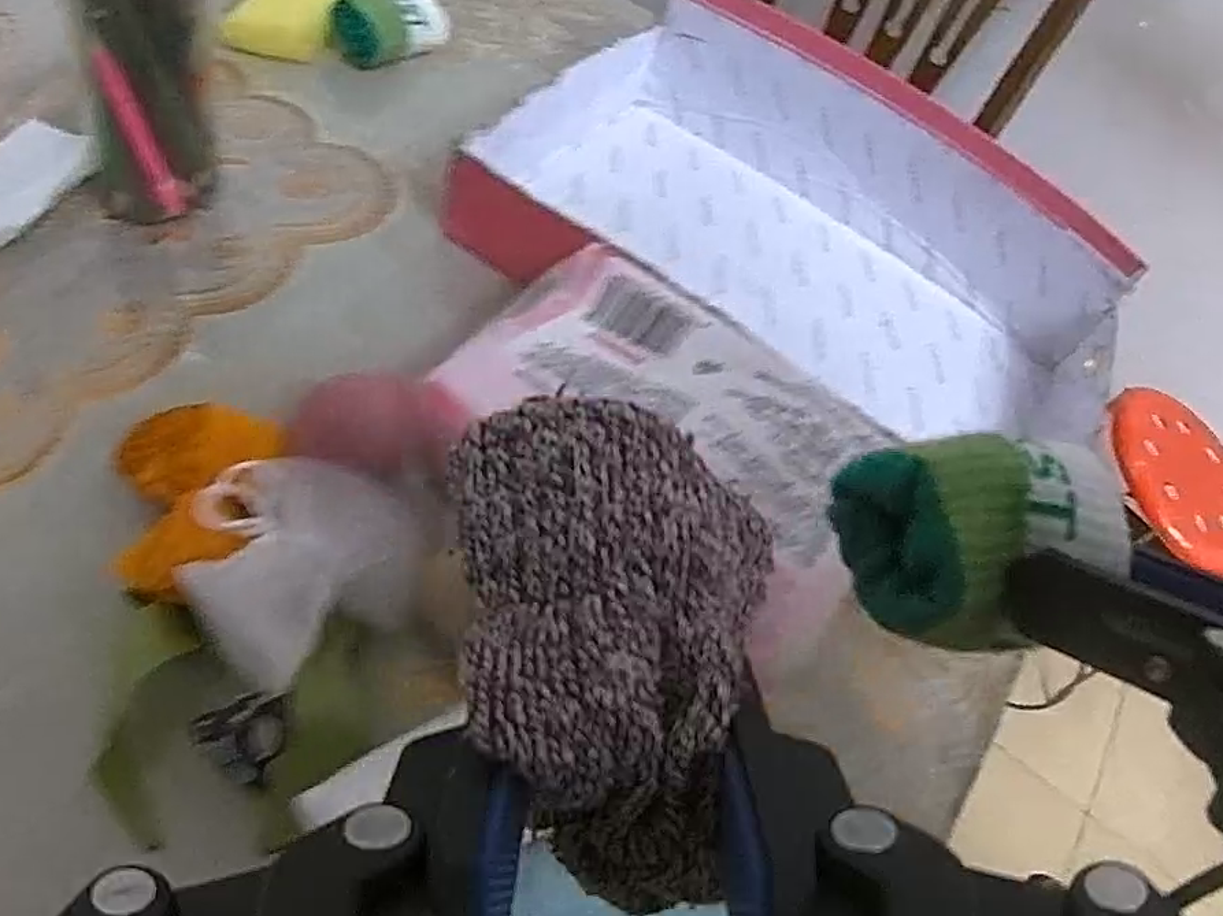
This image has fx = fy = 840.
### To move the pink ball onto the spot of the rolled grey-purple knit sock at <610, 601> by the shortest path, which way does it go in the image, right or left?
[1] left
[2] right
[2]

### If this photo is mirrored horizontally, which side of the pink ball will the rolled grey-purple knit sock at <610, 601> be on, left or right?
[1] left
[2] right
[1]

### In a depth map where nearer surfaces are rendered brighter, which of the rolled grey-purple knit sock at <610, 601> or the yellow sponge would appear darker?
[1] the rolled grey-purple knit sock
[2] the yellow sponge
[2]

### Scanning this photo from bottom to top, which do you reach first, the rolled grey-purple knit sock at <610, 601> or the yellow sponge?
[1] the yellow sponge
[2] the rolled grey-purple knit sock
[2]

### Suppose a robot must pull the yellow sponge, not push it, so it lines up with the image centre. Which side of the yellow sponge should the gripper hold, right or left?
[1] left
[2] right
[2]

